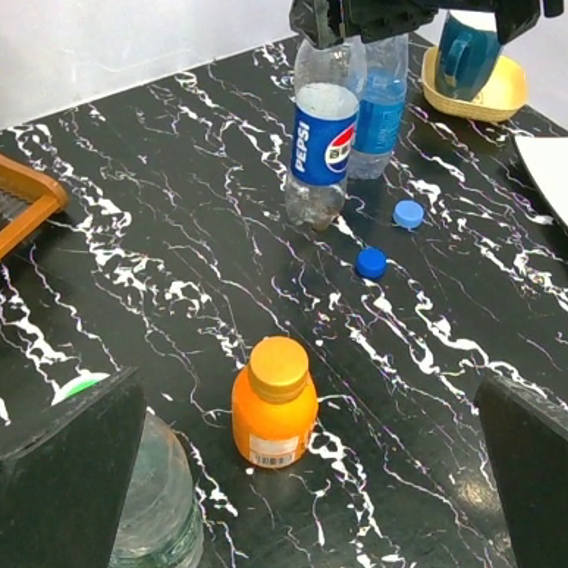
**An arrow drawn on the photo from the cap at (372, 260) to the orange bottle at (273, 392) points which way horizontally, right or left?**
left

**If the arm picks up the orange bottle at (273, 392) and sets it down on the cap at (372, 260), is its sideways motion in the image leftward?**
no

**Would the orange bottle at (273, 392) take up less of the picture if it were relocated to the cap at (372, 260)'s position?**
yes

